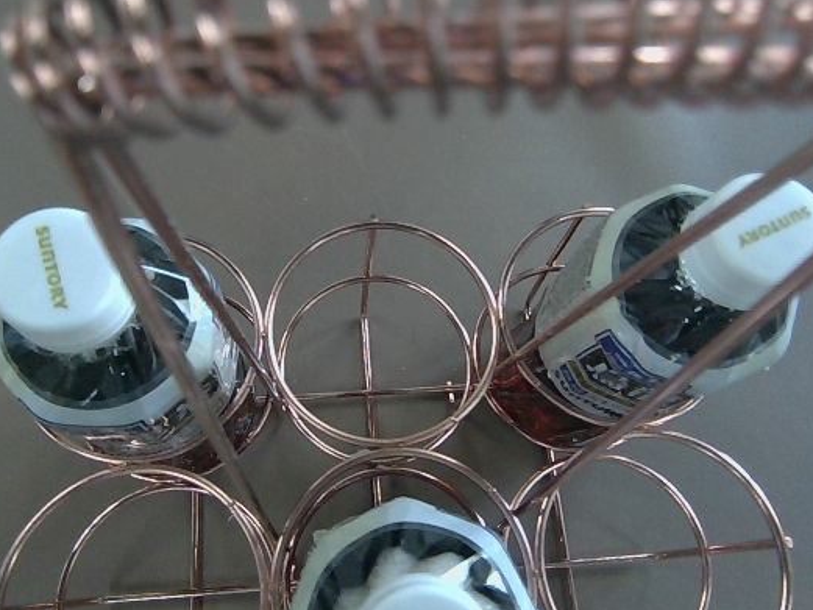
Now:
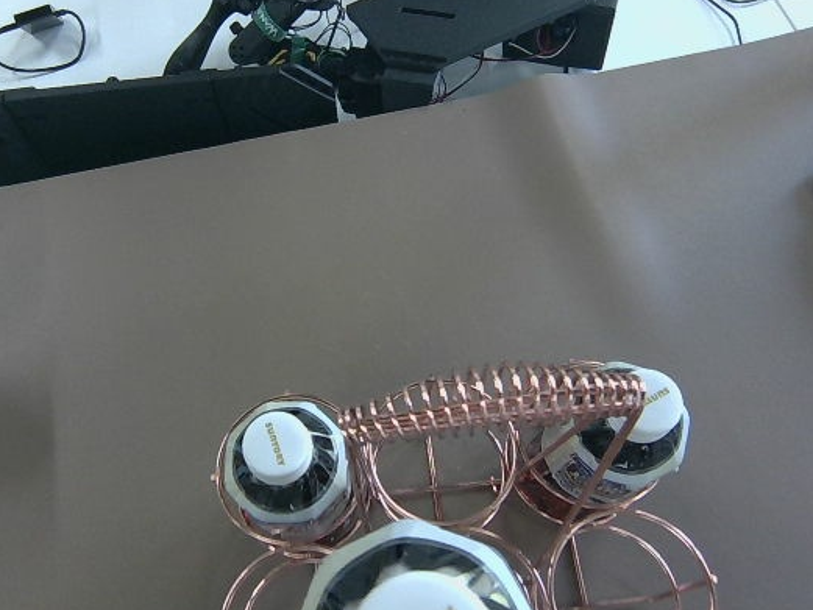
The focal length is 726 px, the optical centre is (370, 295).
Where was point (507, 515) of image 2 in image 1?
[469, 434]
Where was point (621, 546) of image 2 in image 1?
[626, 482]
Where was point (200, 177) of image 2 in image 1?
out of view
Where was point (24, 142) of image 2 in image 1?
out of view
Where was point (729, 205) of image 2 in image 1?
hidden
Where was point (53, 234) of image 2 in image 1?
out of view
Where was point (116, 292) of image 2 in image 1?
out of view
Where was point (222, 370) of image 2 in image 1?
hidden
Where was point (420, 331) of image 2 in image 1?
[362, 182]
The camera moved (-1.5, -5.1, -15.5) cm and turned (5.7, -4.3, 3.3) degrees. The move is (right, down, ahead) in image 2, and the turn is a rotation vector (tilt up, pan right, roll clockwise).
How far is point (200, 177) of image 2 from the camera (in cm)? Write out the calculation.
In image 1: out of view, so can't triangulate
Estimated depth ≈ 64.3 cm
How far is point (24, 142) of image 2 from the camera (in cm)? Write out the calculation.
In image 1: out of view, so can't triangulate
Estimated depth ≈ 69.1 cm
